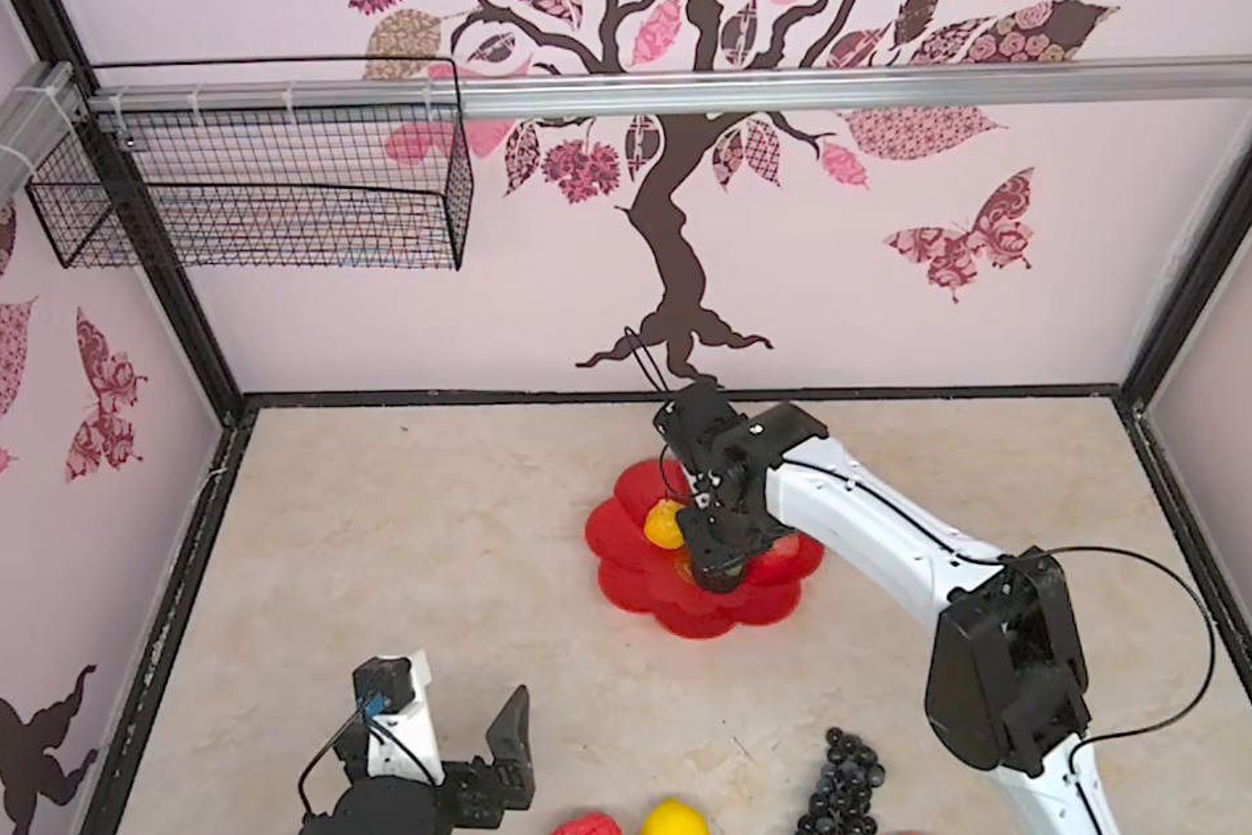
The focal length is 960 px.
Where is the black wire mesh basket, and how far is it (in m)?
(242, 159), 0.952 m
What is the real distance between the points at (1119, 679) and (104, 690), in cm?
105.1
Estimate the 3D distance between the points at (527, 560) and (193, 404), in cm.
49.4
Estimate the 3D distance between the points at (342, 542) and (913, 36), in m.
0.805
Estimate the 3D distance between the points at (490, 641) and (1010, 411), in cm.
70.9
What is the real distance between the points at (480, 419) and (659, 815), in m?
0.578
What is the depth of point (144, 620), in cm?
108.2
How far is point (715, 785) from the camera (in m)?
0.910
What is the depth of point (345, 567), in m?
1.079
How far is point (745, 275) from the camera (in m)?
1.160
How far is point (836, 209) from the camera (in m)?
1.087
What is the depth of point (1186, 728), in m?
0.578
